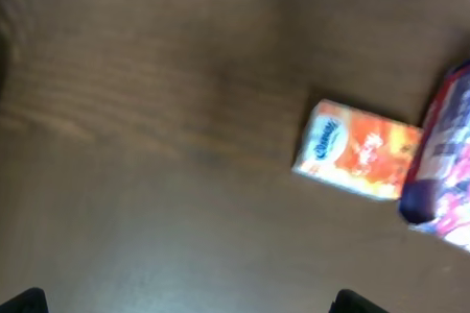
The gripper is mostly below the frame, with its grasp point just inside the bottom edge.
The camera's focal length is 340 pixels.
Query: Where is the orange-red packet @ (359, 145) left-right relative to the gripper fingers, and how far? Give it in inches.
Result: For the orange-red packet @ (359, 145): 4.8 inches right.
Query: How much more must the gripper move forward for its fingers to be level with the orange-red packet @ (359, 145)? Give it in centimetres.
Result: Around 15.6 centimetres to go.
